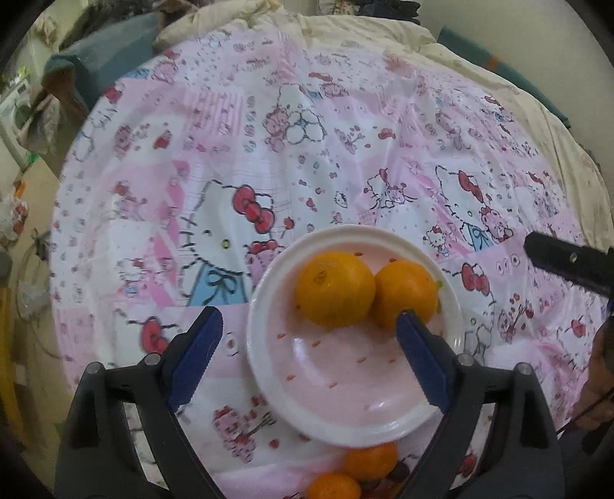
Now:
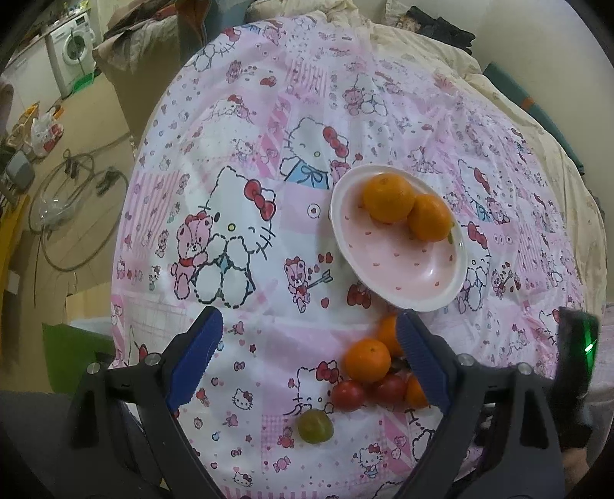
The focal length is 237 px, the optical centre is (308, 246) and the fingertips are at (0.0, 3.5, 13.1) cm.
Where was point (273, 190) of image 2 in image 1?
[177, 324]
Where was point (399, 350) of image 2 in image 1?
[370, 478]
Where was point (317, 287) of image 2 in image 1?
[261, 431]
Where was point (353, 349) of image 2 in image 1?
[317, 481]
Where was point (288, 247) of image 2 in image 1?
[212, 398]
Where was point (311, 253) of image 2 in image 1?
[242, 398]
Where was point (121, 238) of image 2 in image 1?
[73, 379]
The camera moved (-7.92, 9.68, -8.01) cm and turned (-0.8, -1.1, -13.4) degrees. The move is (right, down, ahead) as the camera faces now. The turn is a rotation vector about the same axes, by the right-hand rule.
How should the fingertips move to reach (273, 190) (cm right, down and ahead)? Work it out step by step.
In image 1: (177, 324)
Lens distortion: too large to triangulate
Depth by eye ≈ 24.9 cm
Right of the camera ≈ -3.7 cm
Down from the camera ≈ -6.1 cm
From the fingertips = (right, down, depth) − fingertips = (-3.7, -6.1, 24.9) − (0.0, 3.5, 13.1) = (-3.7, -9.6, 11.8) cm
Between the fingers? no
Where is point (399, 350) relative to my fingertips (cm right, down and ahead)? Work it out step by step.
In image 1: (370, 478)
Lens distortion: too large to triangulate
Depth by eye ≈ 20.0 cm
Right of the camera ≈ 8.7 cm
Down from the camera ≈ 9.9 cm
From the fingertips = (right, down, depth) − fingertips = (8.7, 9.9, 20.0) − (0.0, 3.5, 13.1) = (8.7, 6.4, 6.9) cm
Between the fingers? no
